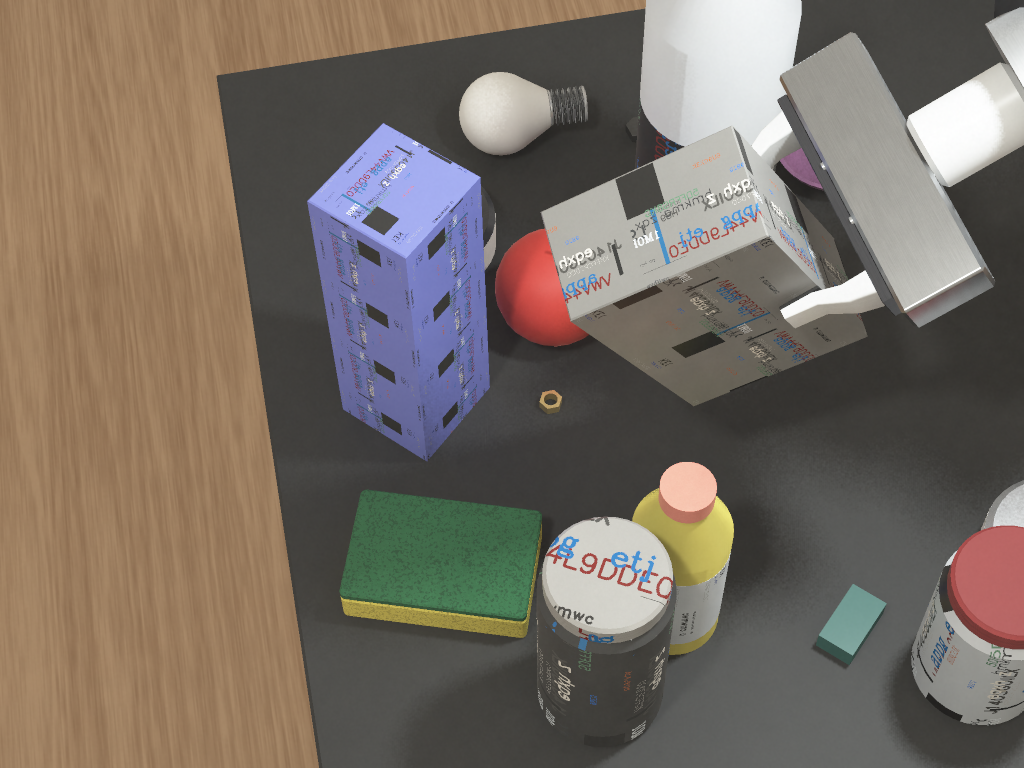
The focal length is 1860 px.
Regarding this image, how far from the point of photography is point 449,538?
1.10 m

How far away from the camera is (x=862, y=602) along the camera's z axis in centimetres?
109.1

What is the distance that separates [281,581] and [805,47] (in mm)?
880

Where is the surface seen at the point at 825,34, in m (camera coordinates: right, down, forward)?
(0.228, -0.254, 1.350)

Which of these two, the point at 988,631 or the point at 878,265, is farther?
the point at 988,631

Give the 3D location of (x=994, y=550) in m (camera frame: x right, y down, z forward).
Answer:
(0.258, 0.089, 0.994)

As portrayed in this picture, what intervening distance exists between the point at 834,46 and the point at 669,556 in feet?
0.92

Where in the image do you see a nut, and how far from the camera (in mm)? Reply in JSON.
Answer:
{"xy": [550, 407], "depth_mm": 1174}

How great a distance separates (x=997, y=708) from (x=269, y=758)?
3.197 feet

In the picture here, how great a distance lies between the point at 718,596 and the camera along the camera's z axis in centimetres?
105.0

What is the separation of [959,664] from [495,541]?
274 millimetres

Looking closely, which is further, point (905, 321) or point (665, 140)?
point (905, 321)

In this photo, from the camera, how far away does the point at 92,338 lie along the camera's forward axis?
2117 millimetres

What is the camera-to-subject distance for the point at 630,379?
1193mm

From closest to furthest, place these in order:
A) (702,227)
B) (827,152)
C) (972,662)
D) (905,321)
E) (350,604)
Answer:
(702,227) < (827,152) < (972,662) < (350,604) < (905,321)

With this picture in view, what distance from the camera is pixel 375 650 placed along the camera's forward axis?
109.4cm

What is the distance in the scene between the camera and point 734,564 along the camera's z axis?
1.12 metres

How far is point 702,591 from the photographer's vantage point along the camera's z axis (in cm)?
102.4
